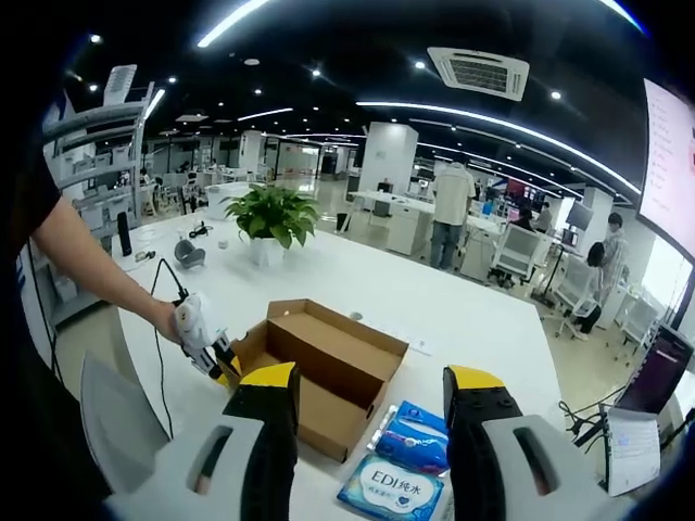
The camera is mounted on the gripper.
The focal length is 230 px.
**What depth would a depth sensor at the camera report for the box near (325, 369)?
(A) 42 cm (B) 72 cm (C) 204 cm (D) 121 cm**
A

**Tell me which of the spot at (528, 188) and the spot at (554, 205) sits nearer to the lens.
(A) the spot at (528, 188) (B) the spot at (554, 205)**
A

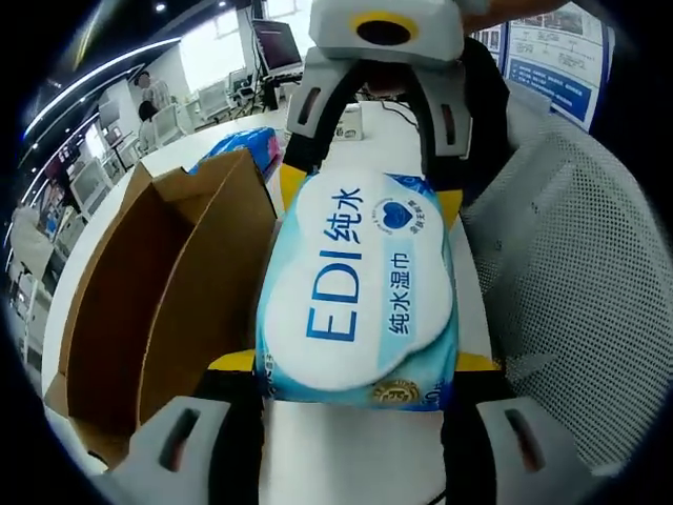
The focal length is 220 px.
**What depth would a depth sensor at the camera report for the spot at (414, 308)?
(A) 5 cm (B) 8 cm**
B

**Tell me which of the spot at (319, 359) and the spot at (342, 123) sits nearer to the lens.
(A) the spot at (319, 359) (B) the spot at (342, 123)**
A

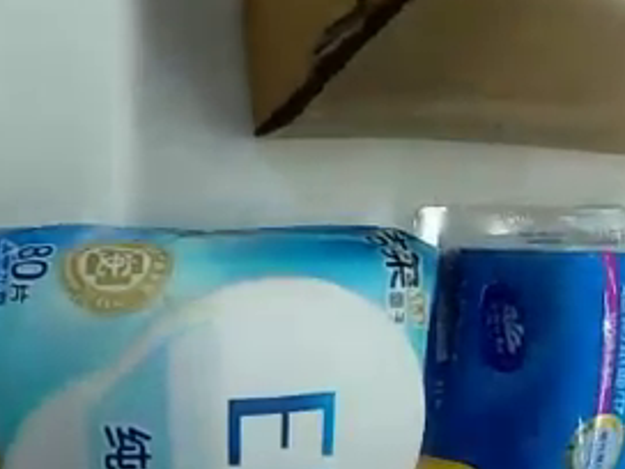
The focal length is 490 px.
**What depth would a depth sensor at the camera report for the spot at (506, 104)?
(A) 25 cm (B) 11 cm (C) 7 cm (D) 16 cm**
B

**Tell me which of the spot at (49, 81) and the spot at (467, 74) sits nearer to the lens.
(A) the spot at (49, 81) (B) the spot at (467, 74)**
B

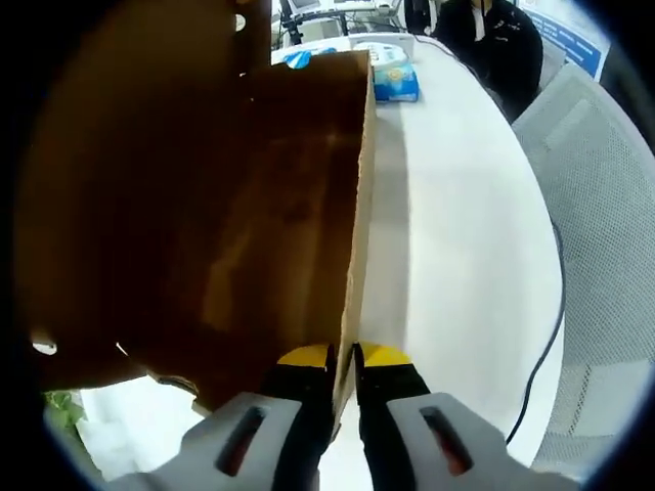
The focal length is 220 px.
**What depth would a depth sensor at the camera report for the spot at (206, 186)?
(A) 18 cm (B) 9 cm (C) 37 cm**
A

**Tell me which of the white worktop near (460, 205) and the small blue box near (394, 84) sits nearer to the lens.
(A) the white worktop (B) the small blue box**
A

